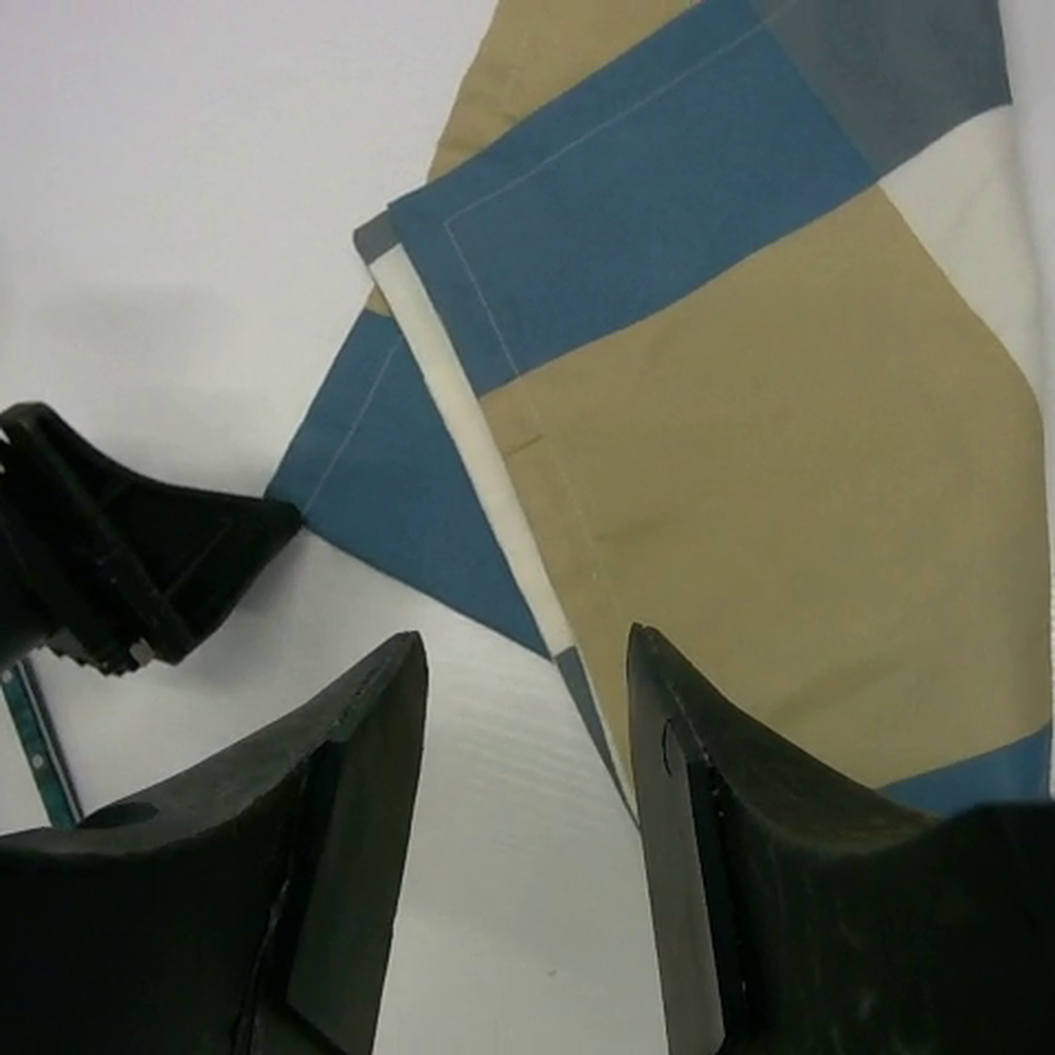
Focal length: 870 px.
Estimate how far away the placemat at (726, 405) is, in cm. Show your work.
Real size: about 28.9 cm
Opposite edges: (312, 411), (1039, 401)
Size in pixels = sqrt((1039 - 312)^2 + (411 - 401)^2) = 727 px
Depth = focal length * real size / size in pixels = 870 * 28.9 / 727 = 34.6 cm
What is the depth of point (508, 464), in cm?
35.3
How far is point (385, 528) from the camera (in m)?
0.37
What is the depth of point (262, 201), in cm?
42.2
